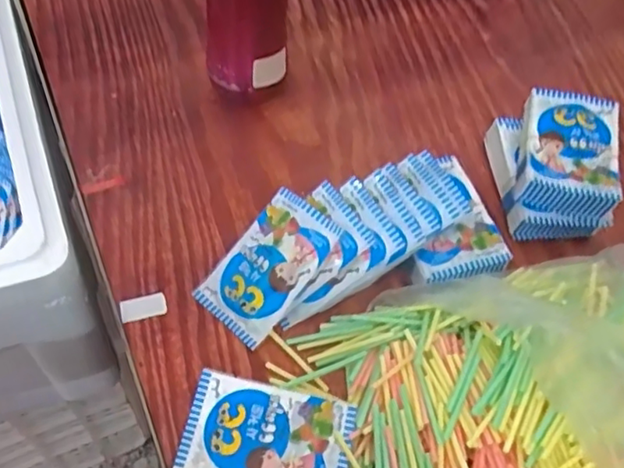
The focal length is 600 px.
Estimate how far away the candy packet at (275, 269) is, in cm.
42.8
